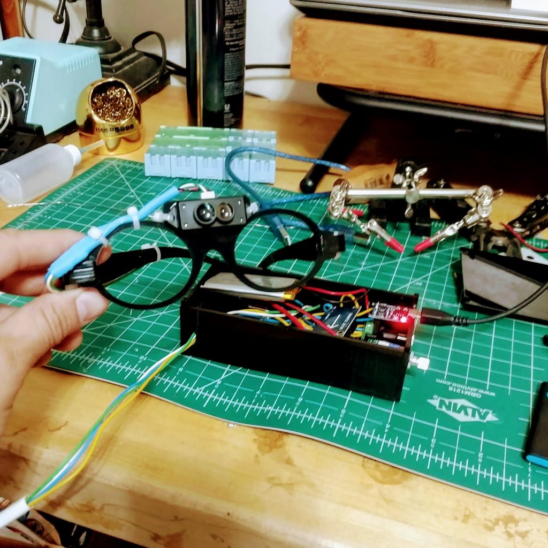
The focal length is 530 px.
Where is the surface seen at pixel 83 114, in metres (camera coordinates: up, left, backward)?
(0.25, 0.29, -0.82)

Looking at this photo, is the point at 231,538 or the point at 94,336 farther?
the point at 94,336

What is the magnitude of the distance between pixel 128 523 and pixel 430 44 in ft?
1.99

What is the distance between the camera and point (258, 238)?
0.70 metres

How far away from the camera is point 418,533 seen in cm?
38

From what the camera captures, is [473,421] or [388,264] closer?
[473,421]

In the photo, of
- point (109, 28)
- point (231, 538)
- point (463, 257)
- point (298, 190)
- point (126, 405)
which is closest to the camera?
point (231, 538)

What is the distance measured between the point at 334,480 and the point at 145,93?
2.86 ft

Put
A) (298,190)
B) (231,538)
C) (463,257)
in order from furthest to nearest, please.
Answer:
(298,190) > (463,257) > (231,538)

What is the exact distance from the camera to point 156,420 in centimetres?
45

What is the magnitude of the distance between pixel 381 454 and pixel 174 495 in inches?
6.5

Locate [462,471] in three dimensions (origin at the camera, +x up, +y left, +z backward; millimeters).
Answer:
(-156, -149, -418)

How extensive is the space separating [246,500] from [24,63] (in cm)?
73

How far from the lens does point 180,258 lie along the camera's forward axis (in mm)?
645

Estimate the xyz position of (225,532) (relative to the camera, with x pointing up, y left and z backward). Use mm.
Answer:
(-190, 36, -390)

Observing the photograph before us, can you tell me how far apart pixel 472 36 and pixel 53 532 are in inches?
28.4

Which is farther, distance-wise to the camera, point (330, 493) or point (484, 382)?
point (484, 382)

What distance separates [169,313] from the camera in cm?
56

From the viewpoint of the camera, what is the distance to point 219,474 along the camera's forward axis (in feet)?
1.35

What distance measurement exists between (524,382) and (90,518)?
1.31 feet

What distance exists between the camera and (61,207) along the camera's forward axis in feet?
2.37

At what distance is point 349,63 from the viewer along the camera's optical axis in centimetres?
68

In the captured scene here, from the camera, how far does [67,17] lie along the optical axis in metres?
1.05
